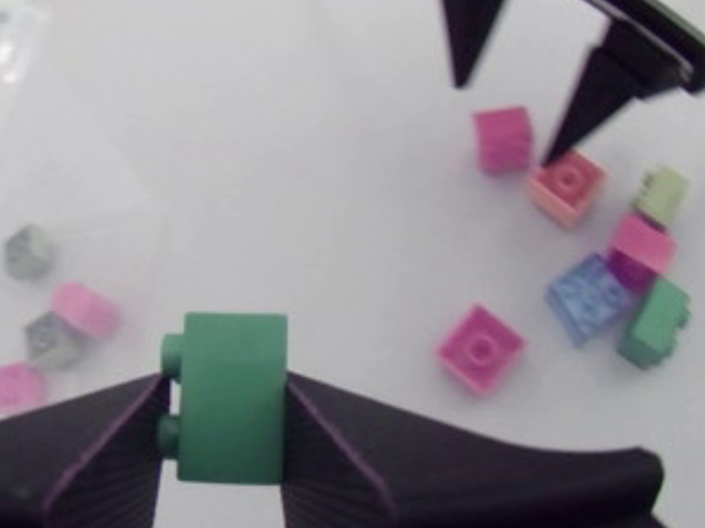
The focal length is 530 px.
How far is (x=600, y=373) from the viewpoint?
239 mm

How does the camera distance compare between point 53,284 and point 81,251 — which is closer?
point 53,284

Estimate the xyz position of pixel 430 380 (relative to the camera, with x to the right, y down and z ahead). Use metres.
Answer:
(0.040, 0.057, 0.260)

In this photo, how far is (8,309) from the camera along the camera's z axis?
0.19 m

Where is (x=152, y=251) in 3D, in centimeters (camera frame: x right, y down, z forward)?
(-13.1, -0.8, 33.3)

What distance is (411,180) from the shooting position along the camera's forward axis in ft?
1.01

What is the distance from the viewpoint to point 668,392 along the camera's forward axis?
0.742 feet

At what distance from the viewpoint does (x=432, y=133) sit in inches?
12.48

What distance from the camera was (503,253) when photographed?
27.6 cm

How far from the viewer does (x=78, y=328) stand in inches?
10.04

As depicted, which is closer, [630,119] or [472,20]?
[472,20]

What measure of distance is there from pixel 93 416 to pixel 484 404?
21.3 centimetres

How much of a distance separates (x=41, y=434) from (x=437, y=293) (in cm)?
23.6

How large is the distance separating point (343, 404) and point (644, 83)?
0.17 m

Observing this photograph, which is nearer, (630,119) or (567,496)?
(567,496)

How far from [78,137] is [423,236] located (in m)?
0.20

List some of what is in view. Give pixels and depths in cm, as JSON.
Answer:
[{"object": "loose bricks", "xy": [477, 345], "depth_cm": 24.5}]

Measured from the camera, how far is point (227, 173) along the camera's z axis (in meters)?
0.34
